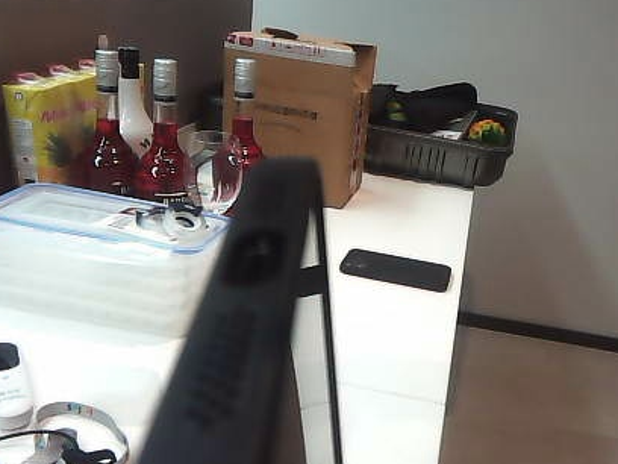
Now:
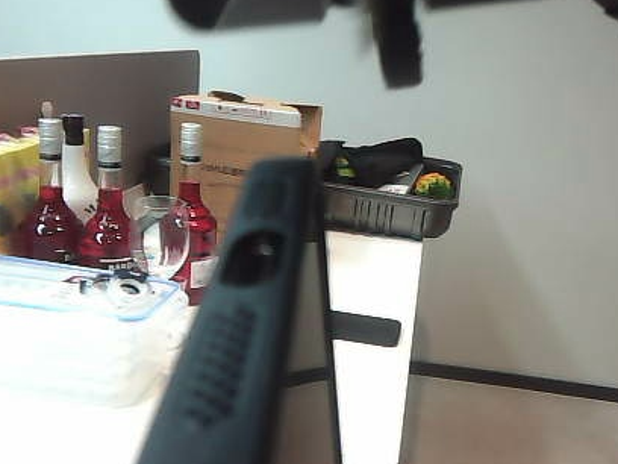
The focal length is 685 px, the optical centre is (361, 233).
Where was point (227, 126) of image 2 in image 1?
[281, 64]
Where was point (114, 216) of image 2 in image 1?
[169, 150]
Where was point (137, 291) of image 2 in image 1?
[191, 225]
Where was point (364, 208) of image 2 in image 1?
[415, 153]
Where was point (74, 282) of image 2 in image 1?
[131, 214]
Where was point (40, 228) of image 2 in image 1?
[97, 160]
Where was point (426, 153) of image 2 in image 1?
[480, 100]
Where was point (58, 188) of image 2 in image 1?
[114, 121]
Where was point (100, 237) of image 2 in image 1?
[155, 171]
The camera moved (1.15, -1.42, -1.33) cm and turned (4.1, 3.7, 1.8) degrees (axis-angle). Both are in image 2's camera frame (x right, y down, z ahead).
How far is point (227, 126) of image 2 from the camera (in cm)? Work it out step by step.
In image 1: (281, 64)
Lens distortion: small
With the camera's turn undone = (281, 64) rotated by (-4.1, -3.7, -1.8) degrees = (233, 117)
Disparity in y = 117 - 126 = -9 px, too small to triangulate
Depth ≈ 125.1 cm
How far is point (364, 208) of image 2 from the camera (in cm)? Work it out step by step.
In image 1: (415, 153)
Lens distortion: small
With the camera's turn undone = (415, 153) rotated by (-4.1, -3.7, -1.8) degrees = (369, 202)
Disparity in y = 202 - 208 = -6 px, too small to triangulate
Depth ≈ 153.3 cm
